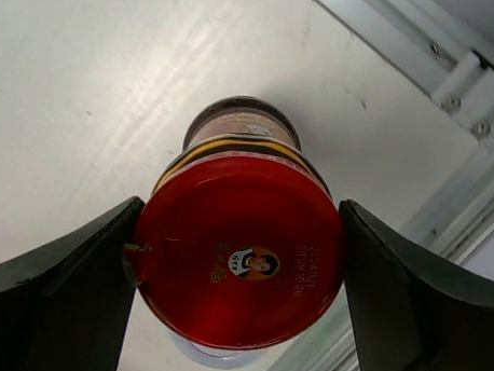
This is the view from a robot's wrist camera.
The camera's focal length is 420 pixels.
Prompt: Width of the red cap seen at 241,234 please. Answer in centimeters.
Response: The red cap seen at 241,234 is approximately 5.7 centimeters in width.

